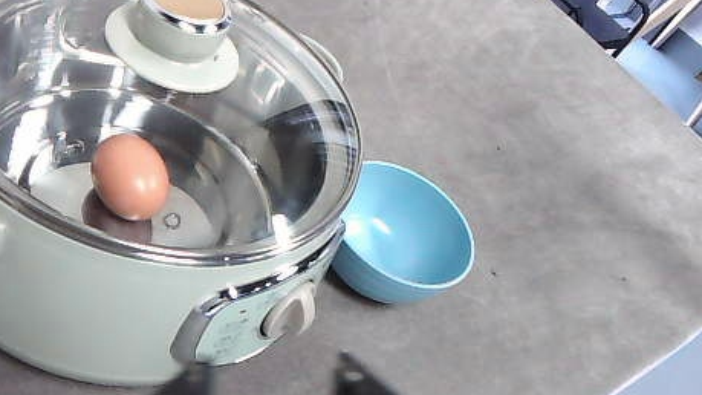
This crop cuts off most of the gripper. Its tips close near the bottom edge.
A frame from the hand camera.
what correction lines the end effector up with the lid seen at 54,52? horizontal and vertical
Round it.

left by 13 cm, up by 3 cm

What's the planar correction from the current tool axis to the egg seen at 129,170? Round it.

left by 8 cm, down by 3 cm

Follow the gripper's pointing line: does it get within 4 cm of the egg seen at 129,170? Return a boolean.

false

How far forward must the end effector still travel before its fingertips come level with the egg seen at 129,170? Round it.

27 cm

